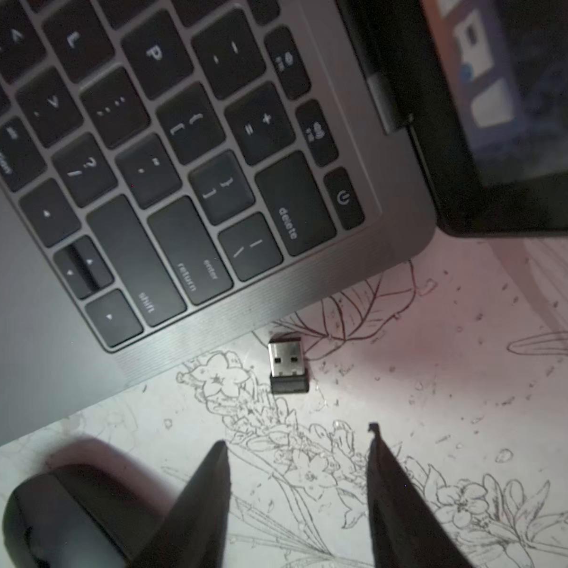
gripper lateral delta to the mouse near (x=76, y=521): Left 0.09 m.
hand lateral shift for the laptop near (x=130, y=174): Left 0.05 m.
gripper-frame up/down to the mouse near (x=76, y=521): Down 0.05 m.
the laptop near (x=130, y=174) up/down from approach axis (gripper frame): Up 0.07 m.
